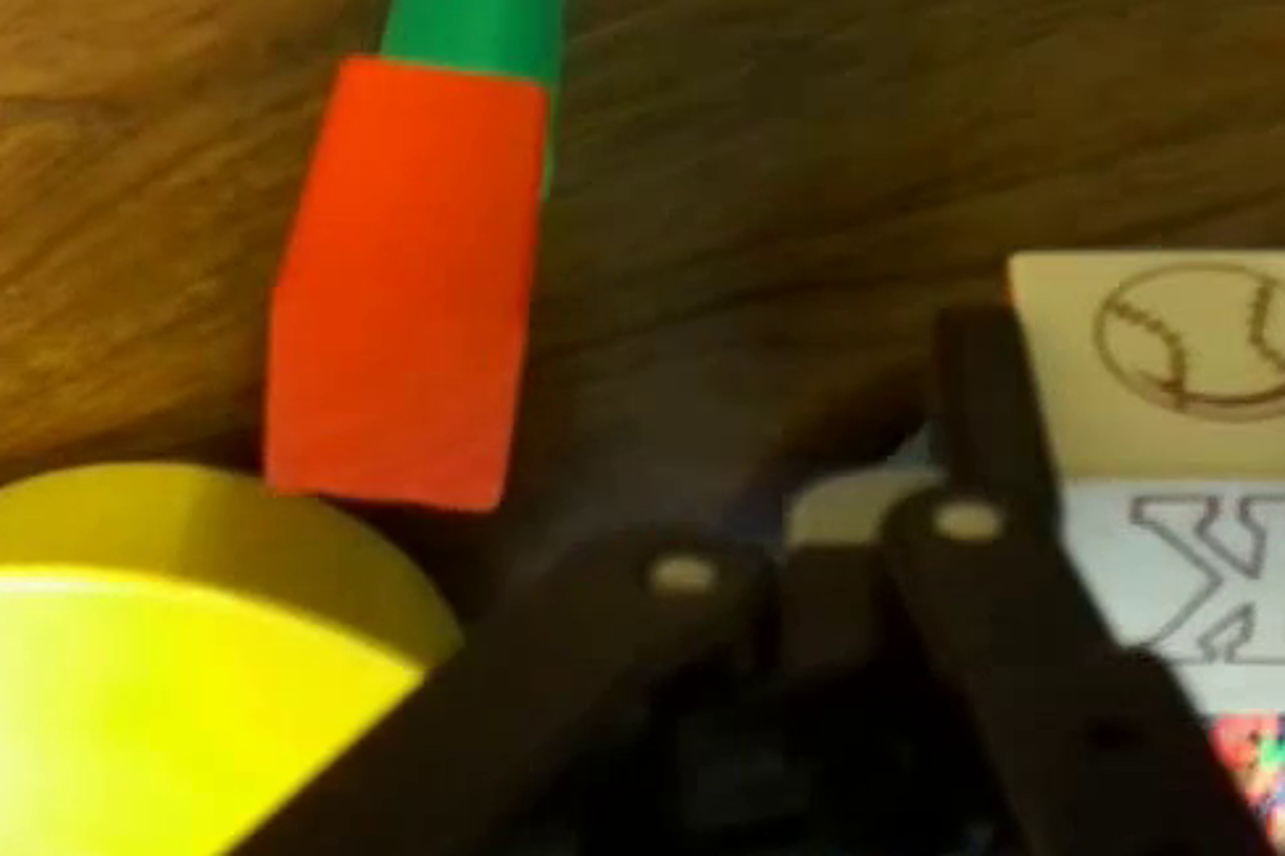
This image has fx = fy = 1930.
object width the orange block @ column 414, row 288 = 30 mm
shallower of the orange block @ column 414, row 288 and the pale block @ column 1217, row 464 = the pale block
